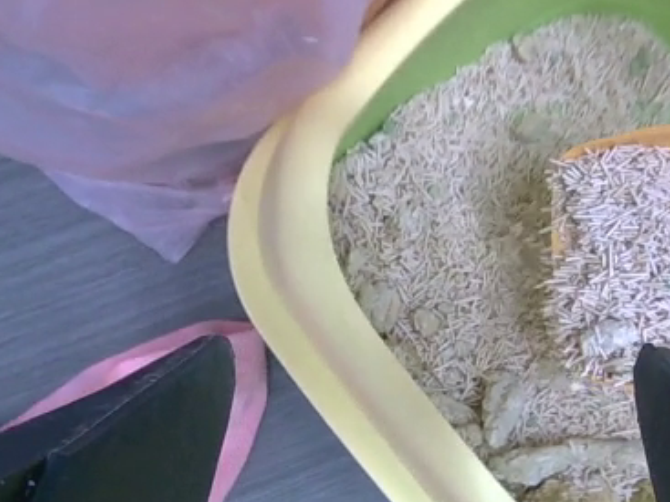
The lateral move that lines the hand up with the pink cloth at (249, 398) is 9 cm left.
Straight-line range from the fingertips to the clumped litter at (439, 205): 21 cm.
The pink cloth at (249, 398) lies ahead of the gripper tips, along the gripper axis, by 9 cm.
